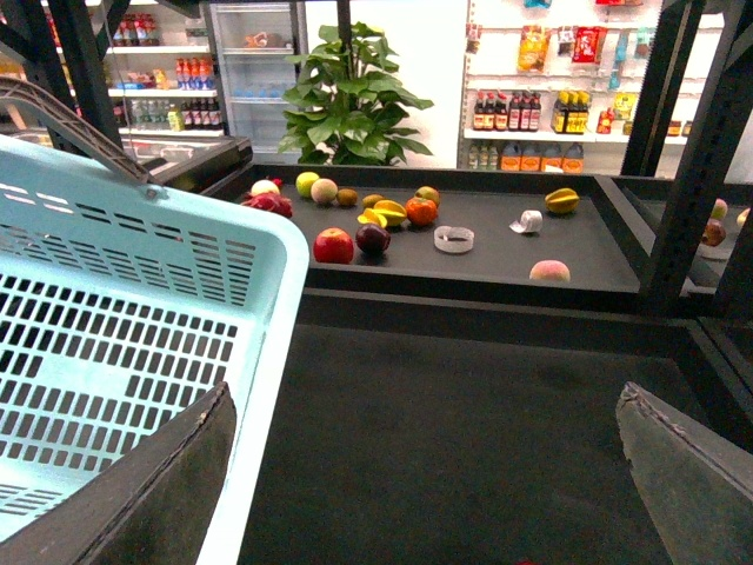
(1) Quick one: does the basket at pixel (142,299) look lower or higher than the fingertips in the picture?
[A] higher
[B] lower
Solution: A
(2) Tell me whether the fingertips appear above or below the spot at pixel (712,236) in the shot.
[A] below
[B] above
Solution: A
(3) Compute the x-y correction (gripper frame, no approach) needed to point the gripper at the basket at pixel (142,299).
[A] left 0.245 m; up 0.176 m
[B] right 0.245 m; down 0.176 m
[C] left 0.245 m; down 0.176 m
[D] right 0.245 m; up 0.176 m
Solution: C
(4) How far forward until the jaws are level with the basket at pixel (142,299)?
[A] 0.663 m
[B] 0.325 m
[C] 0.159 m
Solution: B
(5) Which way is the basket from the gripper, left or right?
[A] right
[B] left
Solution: B
